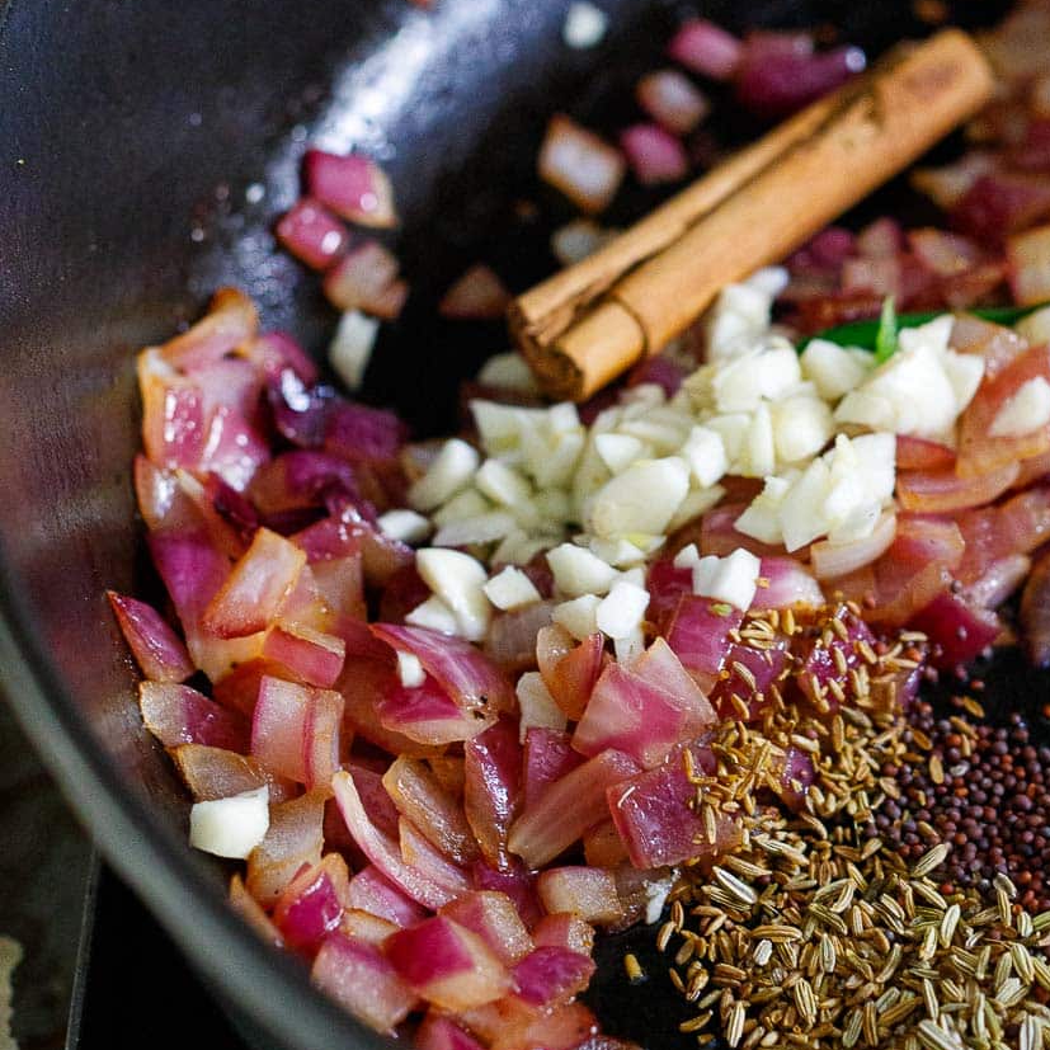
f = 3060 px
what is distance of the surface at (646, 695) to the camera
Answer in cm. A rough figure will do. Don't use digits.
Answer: thirty-four centimetres
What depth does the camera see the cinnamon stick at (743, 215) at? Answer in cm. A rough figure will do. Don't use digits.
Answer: thirty-nine centimetres
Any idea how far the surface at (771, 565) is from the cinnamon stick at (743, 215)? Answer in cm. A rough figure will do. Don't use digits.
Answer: six centimetres
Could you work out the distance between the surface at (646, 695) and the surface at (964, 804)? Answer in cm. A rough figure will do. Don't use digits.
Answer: four centimetres
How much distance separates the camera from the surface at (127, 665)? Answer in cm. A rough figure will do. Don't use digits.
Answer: thirty-four centimetres
